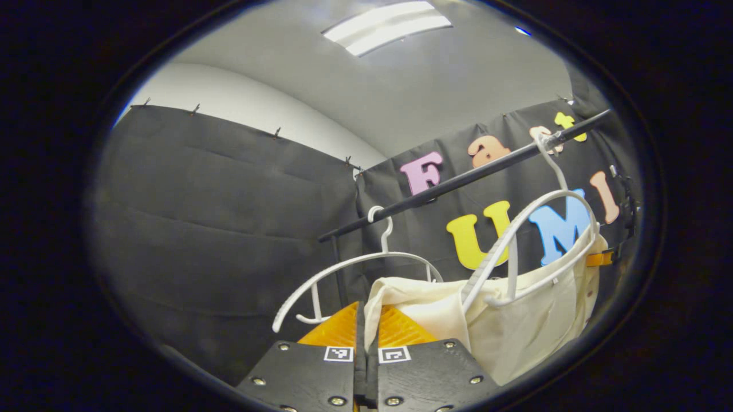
Query: How far back from the lens is the surface at (320, 84)?
A: 1.55 metres
B: 2.86 metres
C: 5.29 metres
D: 9.77 metres
Result: A
Query: Which one is more in the foreground, the surface at (304, 190) or the surface at (503, 179)?
A: the surface at (304, 190)
B: the surface at (503, 179)
Result: B
Query: How much distance separates the camera from the surface at (380, 91)?
A: 0.50 metres
B: 1.72 metres
C: 0.93 metres
Result: B
